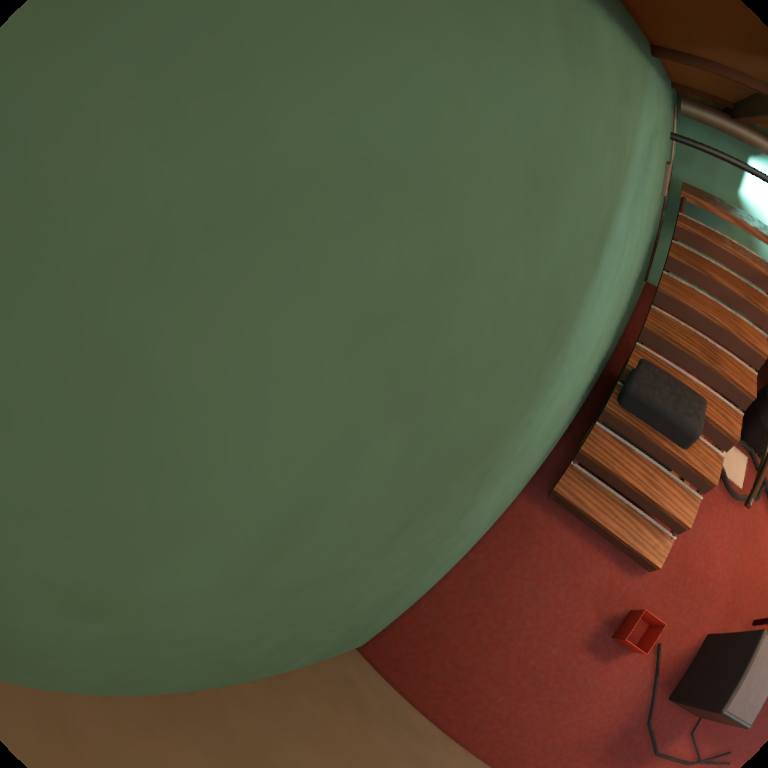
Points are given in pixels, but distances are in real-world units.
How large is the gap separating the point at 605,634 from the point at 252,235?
306.4cm

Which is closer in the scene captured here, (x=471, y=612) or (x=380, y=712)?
(x=380, y=712)

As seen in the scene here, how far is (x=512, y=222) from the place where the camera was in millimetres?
376

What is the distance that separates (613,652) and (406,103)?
317.6 centimetres

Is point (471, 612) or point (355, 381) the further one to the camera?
point (471, 612)

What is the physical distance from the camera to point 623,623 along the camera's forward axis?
1.456 m

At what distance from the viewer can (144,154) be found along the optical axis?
10.7 cm

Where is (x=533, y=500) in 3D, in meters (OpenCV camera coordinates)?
(1.297, 1.011, 2.406)

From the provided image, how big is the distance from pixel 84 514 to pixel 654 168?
263.1 centimetres

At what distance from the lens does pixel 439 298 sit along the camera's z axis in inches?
13.91

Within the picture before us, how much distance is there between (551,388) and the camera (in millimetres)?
1087

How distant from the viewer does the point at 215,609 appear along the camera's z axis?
36.7 cm

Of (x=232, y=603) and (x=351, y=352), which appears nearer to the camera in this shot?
(x=351, y=352)

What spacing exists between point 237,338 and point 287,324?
0.042 meters

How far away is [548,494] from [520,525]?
0.359m

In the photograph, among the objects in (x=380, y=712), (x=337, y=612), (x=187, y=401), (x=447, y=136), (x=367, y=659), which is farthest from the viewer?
(x=367, y=659)

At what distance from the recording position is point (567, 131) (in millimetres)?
353

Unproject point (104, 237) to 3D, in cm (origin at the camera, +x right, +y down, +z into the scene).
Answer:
(-16.0, -8.4, 11.6)

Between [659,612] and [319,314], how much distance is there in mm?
3261

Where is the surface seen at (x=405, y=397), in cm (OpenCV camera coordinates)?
(2.8, 1.8, 41.1)

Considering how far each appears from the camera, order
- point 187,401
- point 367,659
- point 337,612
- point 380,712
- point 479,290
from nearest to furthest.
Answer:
point 187,401 → point 479,290 → point 337,612 → point 380,712 → point 367,659

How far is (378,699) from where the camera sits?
1.349 meters

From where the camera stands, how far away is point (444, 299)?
36.1 cm
